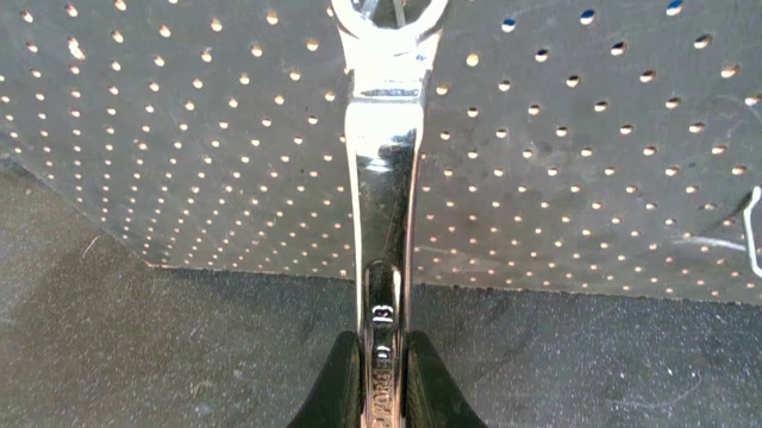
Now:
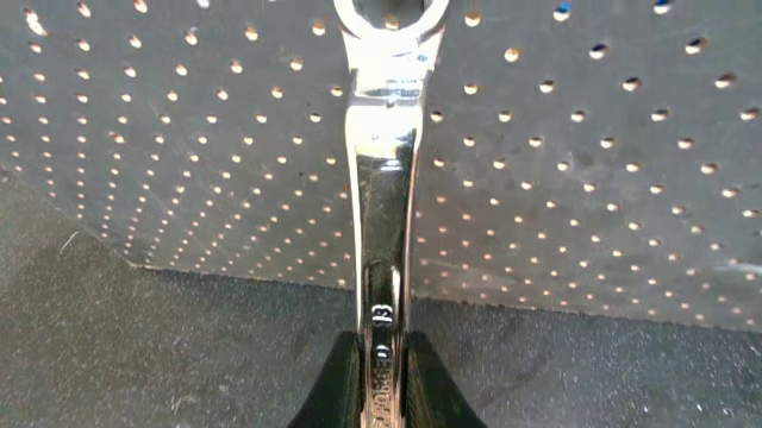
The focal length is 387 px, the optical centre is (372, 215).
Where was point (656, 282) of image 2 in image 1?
[625, 258]
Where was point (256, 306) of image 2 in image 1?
[265, 298]
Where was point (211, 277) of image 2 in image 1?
[223, 273]
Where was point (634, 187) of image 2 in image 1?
[590, 170]
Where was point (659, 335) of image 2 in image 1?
[634, 309]
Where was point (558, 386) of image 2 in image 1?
[543, 359]
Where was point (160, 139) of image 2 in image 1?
[178, 144]
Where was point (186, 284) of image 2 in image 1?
[200, 281]
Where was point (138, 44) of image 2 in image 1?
[161, 63]
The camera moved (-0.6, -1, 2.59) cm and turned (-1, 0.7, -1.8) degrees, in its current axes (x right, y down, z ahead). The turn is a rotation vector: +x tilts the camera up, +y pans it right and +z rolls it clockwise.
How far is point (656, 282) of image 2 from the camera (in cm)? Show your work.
In image 1: (625, 258)
Lens distortion: small
Corrected for the turn = (625, 258) rotated by (1, -0.7, 1.8) degrees = (616, 259)
Parallax in x = 616 - 656 = -40 px
Pixels from centre = 616 - 372 = 244 px
Depth = (focal length * move right - pixels from centre * move ahead) / parallax = (387 * (-0.6) - 244 * 2.59) / (-40) = (-232.2 - 631.96) / (-40) = -864.16 / (-40) = 21.6 cm
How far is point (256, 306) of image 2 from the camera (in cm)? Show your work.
In image 1: (265, 298)
Lens distortion: small
Corrected for the turn = (265, 298) rotated by (1, -0.7, 1.8) degrees = (258, 288)
Parallax in y = 288 - 306 = -18 px
Pixels from centre = 288 - 215 = 73 px
Depth = (focal length * move down - pixels from centre * move ahead) / parallax = (387 * (-1) - 73 * 2.59) / (-18) = (-387 - 189.07) / (-18) = -576.07 / (-18) = 32.0 cm
